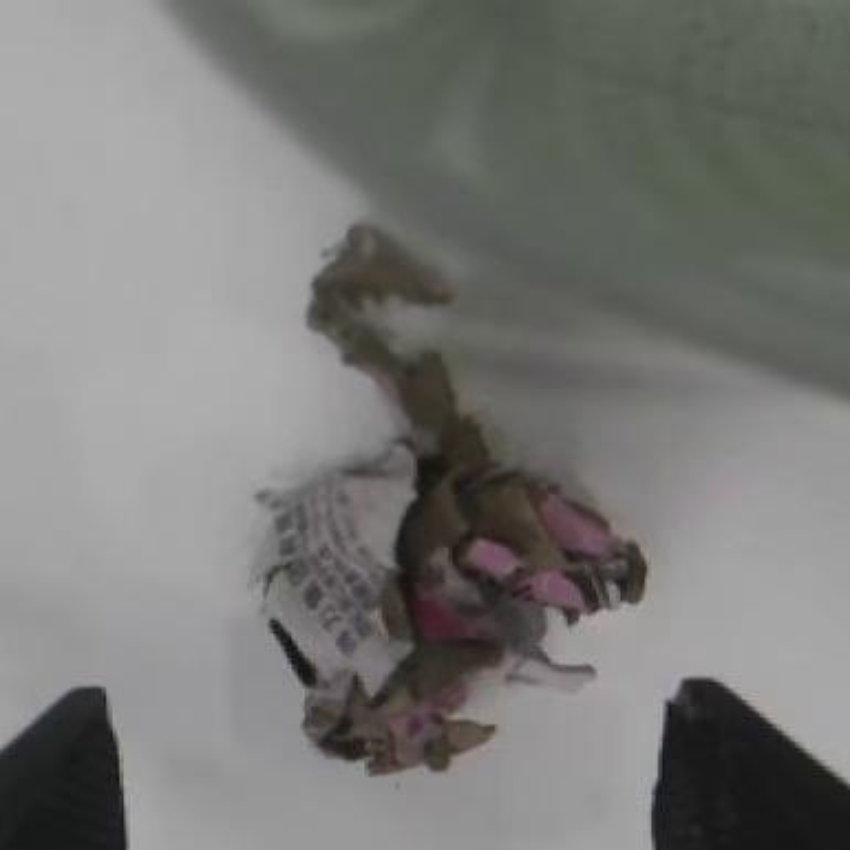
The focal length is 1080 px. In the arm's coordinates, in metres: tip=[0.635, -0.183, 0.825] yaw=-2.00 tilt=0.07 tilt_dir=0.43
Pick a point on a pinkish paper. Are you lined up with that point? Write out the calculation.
Pinkish paper: pixel (444, 583)
Spot straight below the gripper: (385, 672)
Gap right in the image ~ 0.007 m
Gap up in the image ~ 0.009 m
Image right, in the arm's axes = (cos(yaw), sin(yaw)) = (cos(-2.00), sin(-2.00)) = (-0.416, -0.909)
Image up, in the arm's axes = (-sin(yaw), cos(yaw)) = (0.909, -0.416)
Move = gap right * image right + gap up * image up = 0.007 * (-0.416, -0.909) + 0.009 * (0.909, -0.416) = (0.005, -0.010) m
Goal = tip + move = (0.635, -0.183) + (0.005, -0.010) = (0.640, -0.193) m
Distance to move = sqrt(0.005**2 + (-0.010)**2) = 0.011 m
Lined up (within 0.02 m)? 0.011 < 0.02, so yes
